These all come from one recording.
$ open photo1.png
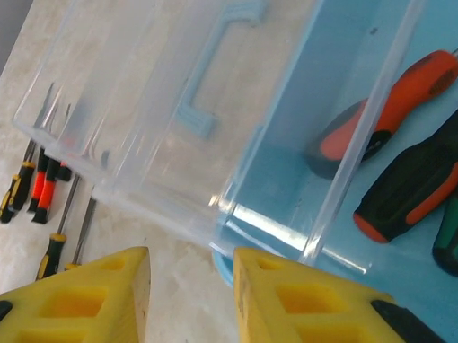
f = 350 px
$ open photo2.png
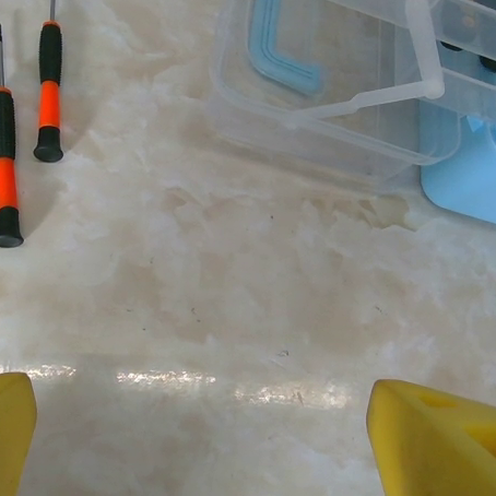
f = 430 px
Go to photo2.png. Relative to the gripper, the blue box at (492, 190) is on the right.
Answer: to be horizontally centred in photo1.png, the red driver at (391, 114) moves left.
